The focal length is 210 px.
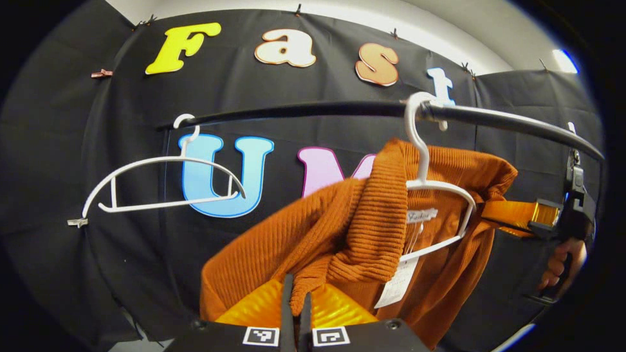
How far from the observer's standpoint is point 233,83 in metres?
0.638

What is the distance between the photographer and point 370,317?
7.5 centimetres

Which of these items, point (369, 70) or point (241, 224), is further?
point (369, 70)

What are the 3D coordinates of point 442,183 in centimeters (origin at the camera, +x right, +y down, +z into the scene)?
(12.5, 0.7, 16.9)

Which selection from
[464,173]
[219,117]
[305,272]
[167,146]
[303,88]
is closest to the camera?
[305,272]

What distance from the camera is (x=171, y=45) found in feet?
1.765

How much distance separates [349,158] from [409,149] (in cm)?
58.1

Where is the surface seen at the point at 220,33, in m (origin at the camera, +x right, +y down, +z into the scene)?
(-0.368, -0.688, 0.597)

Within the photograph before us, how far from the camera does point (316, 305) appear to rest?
0.090 m

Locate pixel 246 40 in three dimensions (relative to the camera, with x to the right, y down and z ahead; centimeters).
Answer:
(-25.2, -62.9, 63.1)

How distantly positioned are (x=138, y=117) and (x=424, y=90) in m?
1.232

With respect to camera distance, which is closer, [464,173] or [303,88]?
[464,173]

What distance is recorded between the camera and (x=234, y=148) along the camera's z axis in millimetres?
659

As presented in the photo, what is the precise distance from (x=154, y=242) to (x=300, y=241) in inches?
30.73

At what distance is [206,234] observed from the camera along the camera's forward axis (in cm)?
62.2

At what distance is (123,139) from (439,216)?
938 millimetres

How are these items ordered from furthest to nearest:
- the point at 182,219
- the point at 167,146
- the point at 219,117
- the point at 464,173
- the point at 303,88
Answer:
the point at 303,88 → the point at 182,219 → the point at 167,146 → the point at 219,117 → the point at 464,173

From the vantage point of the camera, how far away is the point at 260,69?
0.657 m

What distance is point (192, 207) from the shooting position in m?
0.606

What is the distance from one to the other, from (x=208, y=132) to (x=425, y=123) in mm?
889

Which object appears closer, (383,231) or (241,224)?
(383,231)

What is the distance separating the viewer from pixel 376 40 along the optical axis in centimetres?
75.9

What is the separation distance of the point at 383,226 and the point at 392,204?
0.017 metres
